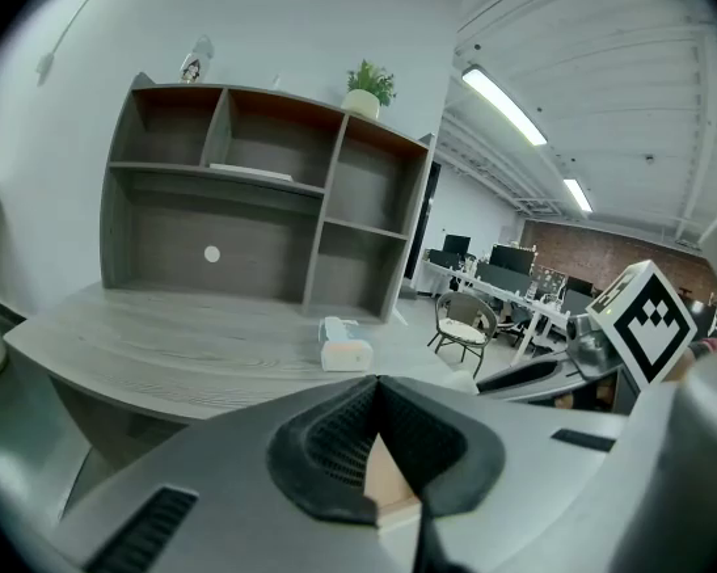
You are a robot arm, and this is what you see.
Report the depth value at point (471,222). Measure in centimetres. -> 363.4
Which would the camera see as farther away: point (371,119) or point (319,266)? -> point (319,266)
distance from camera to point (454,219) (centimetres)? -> 353.0
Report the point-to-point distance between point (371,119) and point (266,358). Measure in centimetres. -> 58.9
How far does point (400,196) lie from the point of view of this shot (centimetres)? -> 59.5
